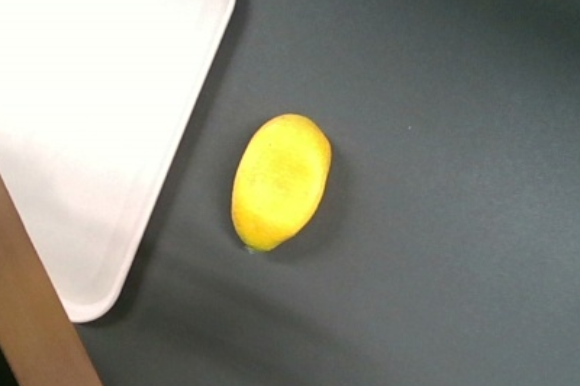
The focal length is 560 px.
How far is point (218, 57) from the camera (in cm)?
36.6
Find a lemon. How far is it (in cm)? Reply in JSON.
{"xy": [283, 170], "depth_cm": 32.9}
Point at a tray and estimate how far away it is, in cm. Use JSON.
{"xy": [73, 13], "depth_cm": 37.3}
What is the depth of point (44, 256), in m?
0.399
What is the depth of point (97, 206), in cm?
38.8
